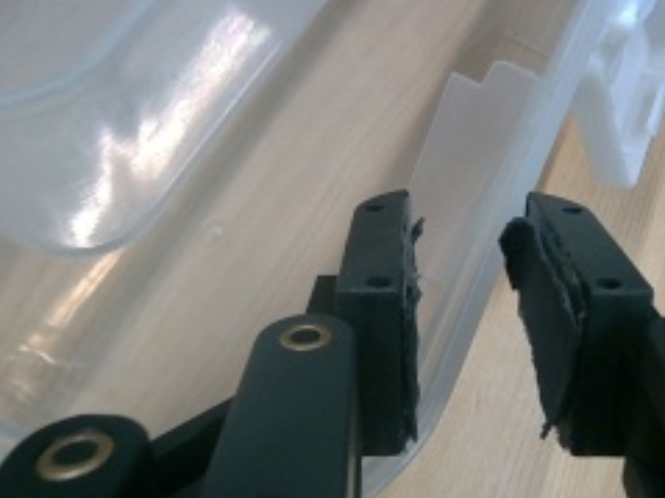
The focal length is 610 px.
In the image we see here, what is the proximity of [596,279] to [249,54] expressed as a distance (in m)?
0.189

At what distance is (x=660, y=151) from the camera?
0.769ft

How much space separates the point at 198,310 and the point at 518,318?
0.104 m

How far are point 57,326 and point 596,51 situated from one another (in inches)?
6.48

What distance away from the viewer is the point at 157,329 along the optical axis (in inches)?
7.48

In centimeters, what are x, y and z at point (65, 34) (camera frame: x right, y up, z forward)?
(-9.4, 7.7, 23.5)

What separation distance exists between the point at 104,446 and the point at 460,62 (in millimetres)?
218

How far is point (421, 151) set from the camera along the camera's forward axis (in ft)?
0.733

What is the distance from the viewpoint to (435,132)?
22.5cm

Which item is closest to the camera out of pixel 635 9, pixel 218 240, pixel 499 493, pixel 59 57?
pixel 635 9

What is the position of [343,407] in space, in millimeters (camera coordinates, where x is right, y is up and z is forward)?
(1, -17, 65)

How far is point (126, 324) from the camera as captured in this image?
0.625ft

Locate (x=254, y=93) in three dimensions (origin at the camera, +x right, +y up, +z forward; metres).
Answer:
(-0.027, 0.057, 0.229)

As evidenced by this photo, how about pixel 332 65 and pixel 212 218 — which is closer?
pixel 212 218

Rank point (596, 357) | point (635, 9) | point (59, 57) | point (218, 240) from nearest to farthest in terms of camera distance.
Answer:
1. point (596, 357)
2. point (635, 9)
3. point (218, 240)
4. point (59, 57)

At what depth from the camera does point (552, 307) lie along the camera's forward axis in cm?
8.7

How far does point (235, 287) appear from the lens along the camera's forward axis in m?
0.197

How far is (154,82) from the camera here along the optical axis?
228 mm

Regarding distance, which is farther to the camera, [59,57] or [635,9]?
[59,57]

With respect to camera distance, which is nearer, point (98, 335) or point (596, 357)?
point (596, 357)

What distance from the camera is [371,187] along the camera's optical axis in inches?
8.52
